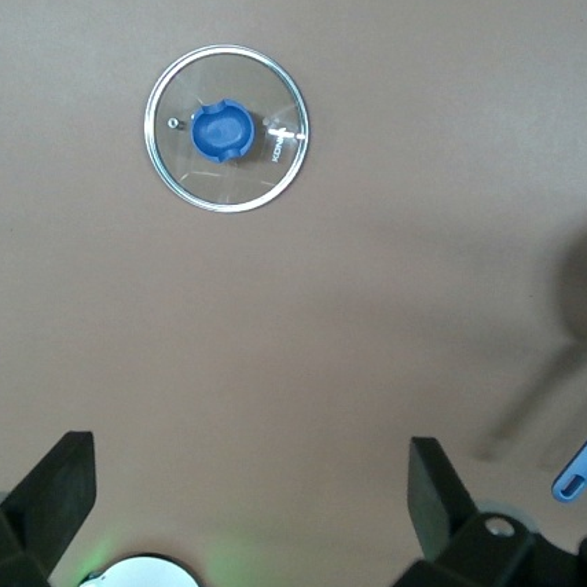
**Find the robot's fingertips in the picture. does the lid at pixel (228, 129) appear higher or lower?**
The lid at pixel (228, 129) is higher in the picture.

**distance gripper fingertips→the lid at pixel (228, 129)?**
I estimate 0.406 meters.

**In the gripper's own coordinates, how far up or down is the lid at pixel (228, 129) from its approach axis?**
You'd move 0.163 meters up.

